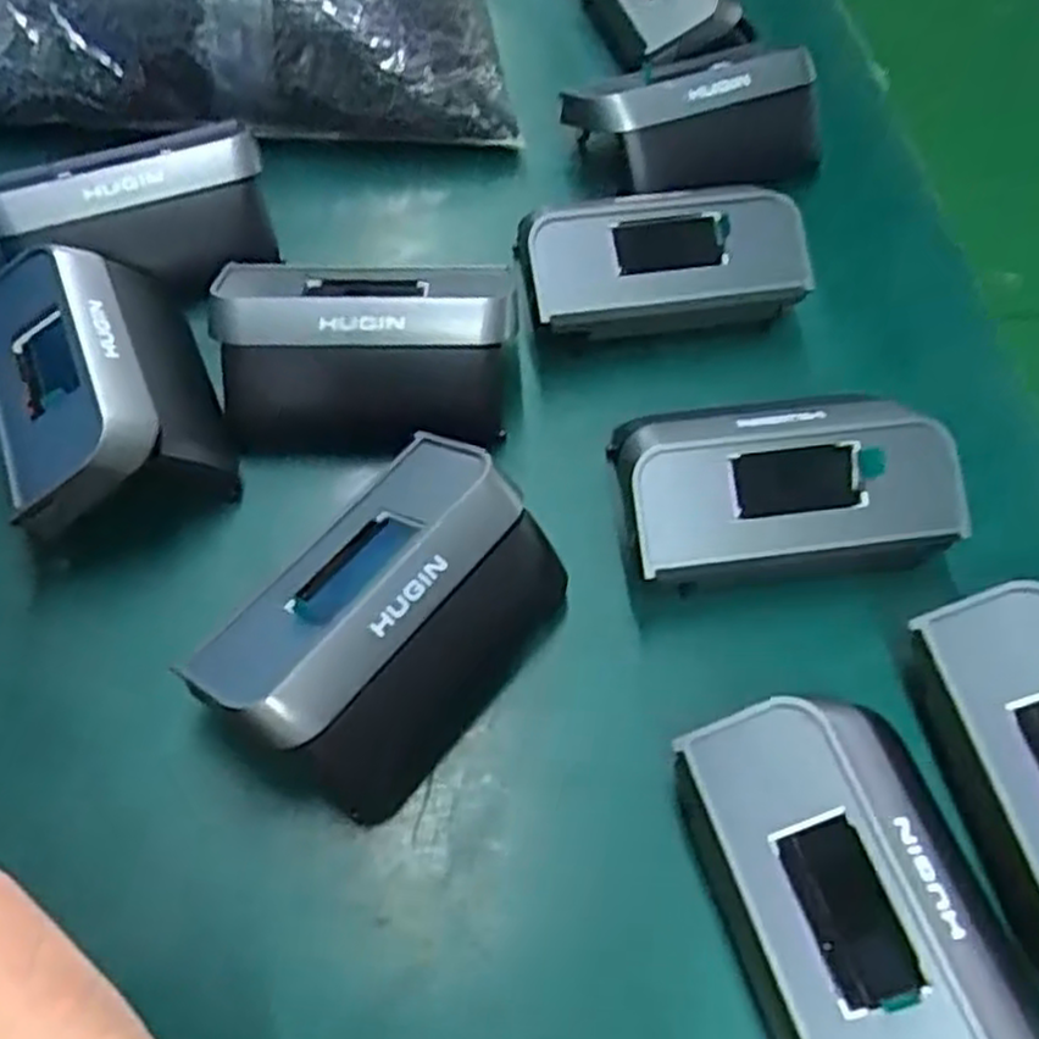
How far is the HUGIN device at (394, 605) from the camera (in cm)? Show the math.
Edge pixels: (526, 507), (267, 769)
Physical size ≈ 7.7 cm
Apparent size = √((526 − 267)² + (769 − 507)²) = 368 px
Focal length ≈ 920 px
Depth = focal length × physical size ÷ apparent size = 920 × 7.7 ÷ 368 = 19.2 cm
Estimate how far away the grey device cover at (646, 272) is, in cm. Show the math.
Edge pixels: (525, 280), (809, 250)
Physical size ≈ 7.6 cm
Apparent size = √((809 − 525)² + (280 − 250)²) = 286 px
Depth = focal length × physical size ÷ apparent size = 920 × 7.6 ÷ 286 = 24.4 cm
